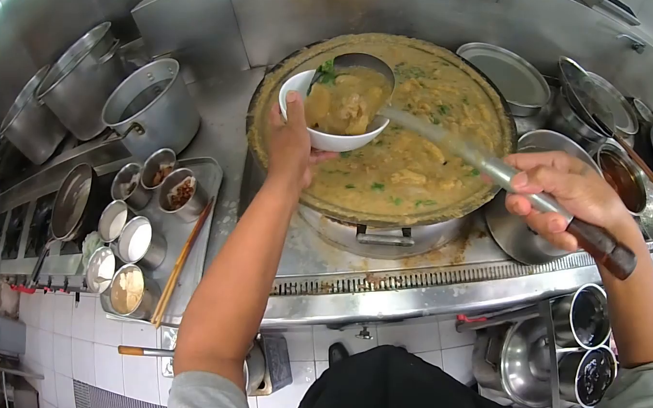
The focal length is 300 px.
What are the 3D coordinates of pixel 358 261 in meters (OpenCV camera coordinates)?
(0.074, 0.135, 0.682)

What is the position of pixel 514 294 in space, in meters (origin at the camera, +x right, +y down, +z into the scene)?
(0.421, 0.196, 0.546)

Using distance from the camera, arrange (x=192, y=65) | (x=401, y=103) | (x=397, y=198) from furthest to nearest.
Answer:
1. (x=192, y=65)
2. (x=401, y=103)
3. (x=397, y=198)

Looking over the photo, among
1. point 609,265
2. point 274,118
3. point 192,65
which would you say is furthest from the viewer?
point 192,65

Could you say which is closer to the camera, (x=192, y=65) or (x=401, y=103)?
(x=401, y=103)

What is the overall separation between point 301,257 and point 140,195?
494 millimetres

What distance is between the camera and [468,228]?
690mm

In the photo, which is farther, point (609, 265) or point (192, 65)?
point (192, 65)

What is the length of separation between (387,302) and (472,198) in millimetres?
278

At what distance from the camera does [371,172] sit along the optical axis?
20.32 inches

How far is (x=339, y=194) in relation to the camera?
0.50m

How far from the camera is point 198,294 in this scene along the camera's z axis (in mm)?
289

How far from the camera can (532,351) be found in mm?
669

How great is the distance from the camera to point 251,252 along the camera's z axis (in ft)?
1.05

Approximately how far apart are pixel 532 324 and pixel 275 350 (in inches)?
36.34

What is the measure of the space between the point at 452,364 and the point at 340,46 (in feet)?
4.09

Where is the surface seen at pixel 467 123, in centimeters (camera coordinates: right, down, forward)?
(28.5, -17.5, 55.0)

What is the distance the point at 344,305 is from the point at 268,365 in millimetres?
529

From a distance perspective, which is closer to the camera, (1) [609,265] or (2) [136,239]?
(1) [609,265]

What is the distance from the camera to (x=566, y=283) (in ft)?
1.80

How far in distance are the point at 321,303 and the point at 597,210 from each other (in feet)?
1.76

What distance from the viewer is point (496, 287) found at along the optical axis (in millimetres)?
560

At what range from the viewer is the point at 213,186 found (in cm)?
74.3
